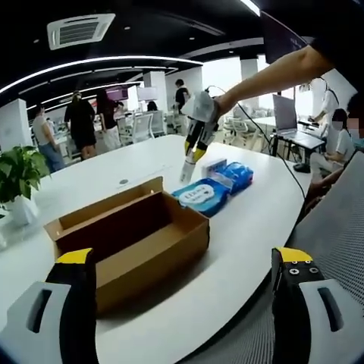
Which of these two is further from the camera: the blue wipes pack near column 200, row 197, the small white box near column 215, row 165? small white box
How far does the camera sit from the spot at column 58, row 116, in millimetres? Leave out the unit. 4549
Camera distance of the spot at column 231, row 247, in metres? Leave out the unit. 0.33
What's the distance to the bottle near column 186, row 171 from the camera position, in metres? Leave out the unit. 0.49
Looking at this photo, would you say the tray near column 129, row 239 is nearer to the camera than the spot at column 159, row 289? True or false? False
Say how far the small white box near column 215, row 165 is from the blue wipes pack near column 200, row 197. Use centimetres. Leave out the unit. 19
